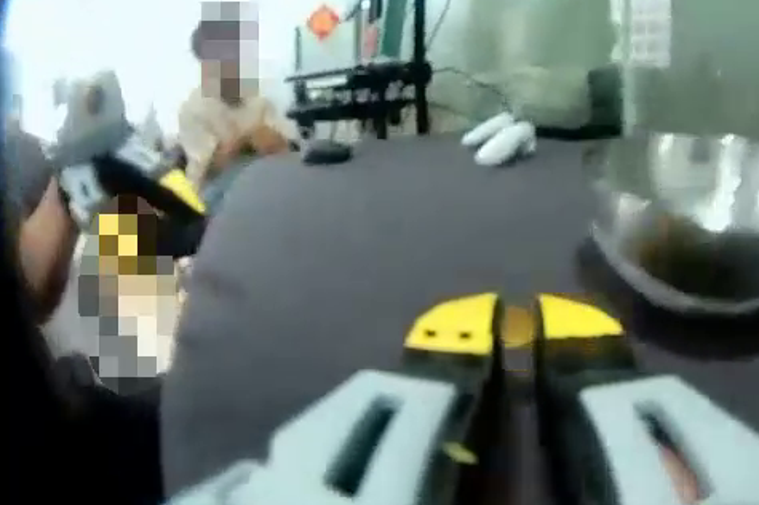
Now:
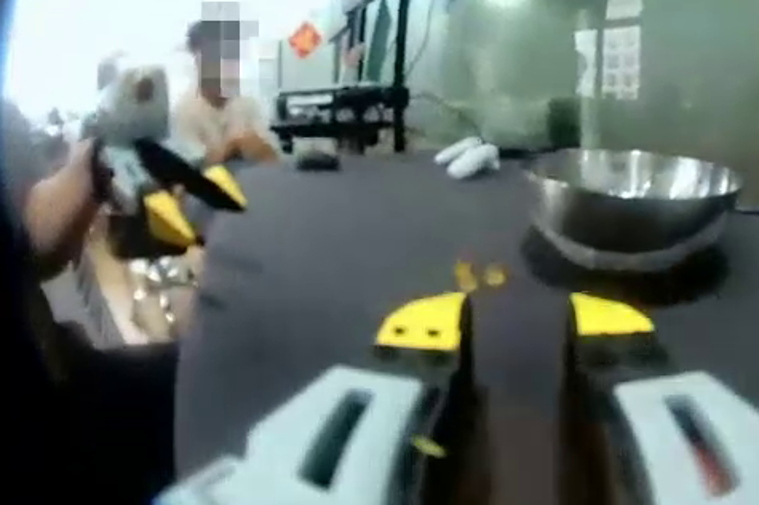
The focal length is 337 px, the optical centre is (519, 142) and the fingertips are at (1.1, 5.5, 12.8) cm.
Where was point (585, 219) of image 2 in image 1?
[672, 254]
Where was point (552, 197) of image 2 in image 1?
[625, 217]
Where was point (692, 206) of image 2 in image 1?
out of view
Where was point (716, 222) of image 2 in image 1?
out of view
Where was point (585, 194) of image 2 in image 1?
[673, 220]
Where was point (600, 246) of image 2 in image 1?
[689, 290]
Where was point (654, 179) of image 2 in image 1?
[744, 176]
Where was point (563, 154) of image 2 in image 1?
[635, 146]
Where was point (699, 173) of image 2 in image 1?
out of view
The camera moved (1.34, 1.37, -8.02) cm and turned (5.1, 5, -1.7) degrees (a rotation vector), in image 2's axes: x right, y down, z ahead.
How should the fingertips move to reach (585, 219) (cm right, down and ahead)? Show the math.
Same point in image 1: (672, 254)
Lens distortion: too large to triangulate
Depth ~ 21.8 cm
Right of the camera ~ 4.4 cm
Down from the camera ~ 5.2 cm
Offset = (right, down, depth) - fingertips = (4.4, 5.2, 21.8) - (1.1, 5.5, 12.8) = (3.3, -0.3, 9.0) cm
Between the fingers? no
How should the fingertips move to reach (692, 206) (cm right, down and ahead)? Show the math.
Same point in image 1: out of view, so can't triangulate
Depth ~ 19.1 cm
Right of the camera ~ 11.0 cm
Down from the camera ~ 4.1 cm
Offset = (right, down, depth) - fingertips = (11.0, 4.1, 19.1) - (1.1, 5.5, 12.8) = (9.9, -1.4, 6.3) cm
Between the fingers? no
